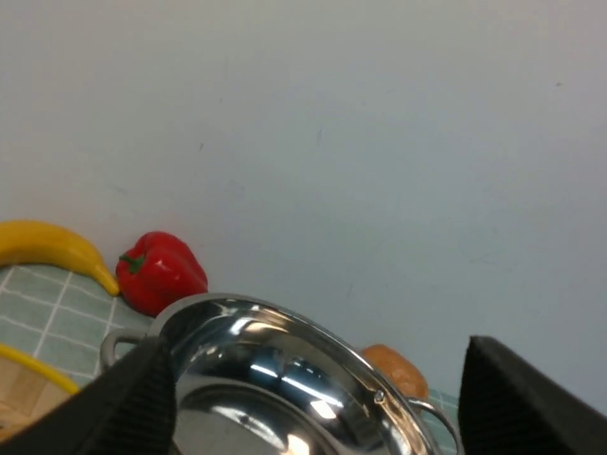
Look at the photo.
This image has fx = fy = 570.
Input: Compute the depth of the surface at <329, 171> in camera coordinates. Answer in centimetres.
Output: Around 58.4 centimetres.
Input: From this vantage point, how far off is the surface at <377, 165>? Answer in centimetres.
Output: Close to 58.9 centimetres.
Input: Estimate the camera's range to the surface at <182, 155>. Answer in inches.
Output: Approximately 21.6 inches.
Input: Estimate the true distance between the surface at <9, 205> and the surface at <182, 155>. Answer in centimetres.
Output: I'd say 16.8 centimetres.
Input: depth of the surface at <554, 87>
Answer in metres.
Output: The surface at <554, 87> sits about 0.575 metres away.
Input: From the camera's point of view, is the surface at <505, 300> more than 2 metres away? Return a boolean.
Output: False
